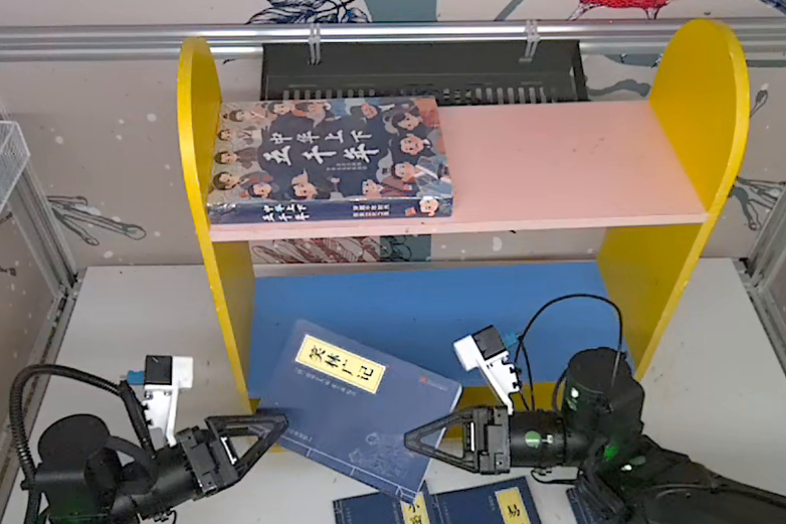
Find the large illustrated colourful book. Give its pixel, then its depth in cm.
(297, 159), 73.0 cm
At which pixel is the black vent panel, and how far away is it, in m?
(526, 75), 0.953 m
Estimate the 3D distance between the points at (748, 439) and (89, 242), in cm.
106.4
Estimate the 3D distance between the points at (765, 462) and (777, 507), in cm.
50.2
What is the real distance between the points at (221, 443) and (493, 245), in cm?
72.0
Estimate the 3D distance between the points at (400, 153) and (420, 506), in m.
0.450
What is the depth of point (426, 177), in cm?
71.4
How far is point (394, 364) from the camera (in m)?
0.762
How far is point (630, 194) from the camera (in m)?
0.737
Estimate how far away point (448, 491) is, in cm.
96.2
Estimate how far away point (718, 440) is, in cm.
101.6
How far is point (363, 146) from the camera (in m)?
0.743
